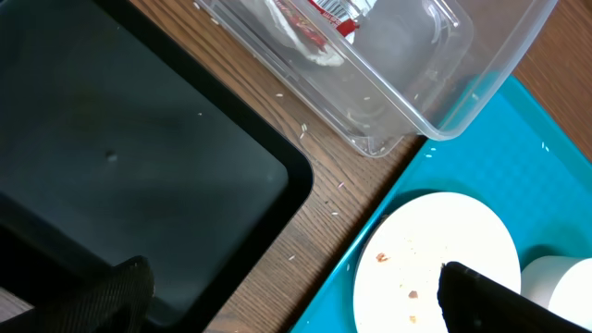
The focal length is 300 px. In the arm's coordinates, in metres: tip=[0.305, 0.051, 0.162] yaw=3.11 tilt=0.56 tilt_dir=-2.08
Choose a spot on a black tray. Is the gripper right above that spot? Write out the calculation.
Black tray: pixel (151, 172)
Where the gripper would land: (240, 212)
Gap right in the picture ≈ -0.071 m
Gap up in the picture ≈ 0.033 m
Picture right, in the arm's axes = (cos(yaw), sin(yaw)) = (cos(3.11), sin(3.11)) = (-1.000, 0.032)
Picture up, in the arm's axes = (-sin(yaw), cos(yaw)) = (-0.032, -1.000)
Move = gap right × picture right + gap up × picture up = -0.071 × (-1.000, 0.032) + 0.033 × (-0.032, -1.000) = (0.070, -0.035) m
Target = tip + move = (0.305, 0.051) + (0.070, -0.035) = (0.375, 0.016) m
Distance to move = √(0.070² + (-0.035)²) = 0.078 m
Lined up (within 0.02 m)? 0.078 ≥ 0.02, so no
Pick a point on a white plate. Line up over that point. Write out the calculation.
White plate: pixel (445, 229)
Where the gripper would land: (240, 212)
Gap right in the picture ≈ 0.201 m
Gap up in the picture ≈ -0.021 m
Picture right, in the arm's axes = (cos(yaw), sin(yaw)) = (cos(3.11), sin(3.11)) = (-1.000, 0.032)
Picture up, in the arm's axes = (-sin(yaw), cos(yaw)) = (-0.032, -1.000)
Move = gap right × picture right + gap up × picture up = 0.201 × (-1.000, 0.032) + (-0.021) × (-0.032, -1.000) = (-0.200, 0.027) m
Target = tip + move = (0.305, 0.051) + (-0.200, 0.027) = (0.105, 0.078) m
Distance to move = √((-0.200)² + 0.027²) = 0.202 m
Lined up before the move (within 0.02 m)? 0.202 ≥ 0.02, so no
